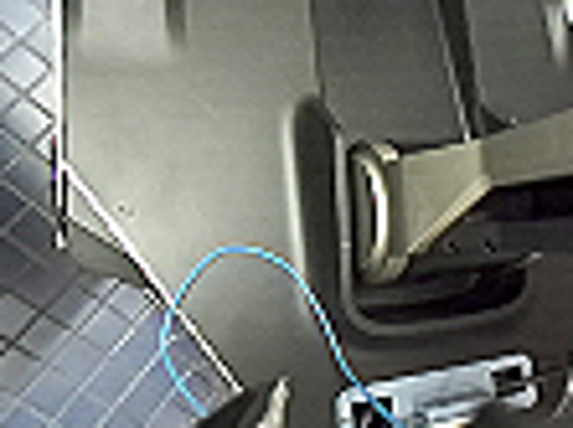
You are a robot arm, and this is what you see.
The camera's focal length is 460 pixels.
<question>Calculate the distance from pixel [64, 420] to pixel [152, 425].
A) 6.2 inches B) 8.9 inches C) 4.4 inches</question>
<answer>C</answer>
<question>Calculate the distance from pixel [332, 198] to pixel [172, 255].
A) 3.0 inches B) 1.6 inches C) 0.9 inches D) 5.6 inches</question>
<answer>D</answer>
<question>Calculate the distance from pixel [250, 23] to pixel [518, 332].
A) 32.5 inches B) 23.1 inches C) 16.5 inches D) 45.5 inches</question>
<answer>C</answer>
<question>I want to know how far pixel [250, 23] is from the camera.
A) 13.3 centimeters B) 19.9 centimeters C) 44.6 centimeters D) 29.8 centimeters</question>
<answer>C</answer>
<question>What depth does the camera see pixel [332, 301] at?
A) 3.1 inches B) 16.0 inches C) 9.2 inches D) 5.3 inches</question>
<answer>B</answer>
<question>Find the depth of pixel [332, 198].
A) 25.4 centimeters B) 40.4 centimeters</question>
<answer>B</answer>
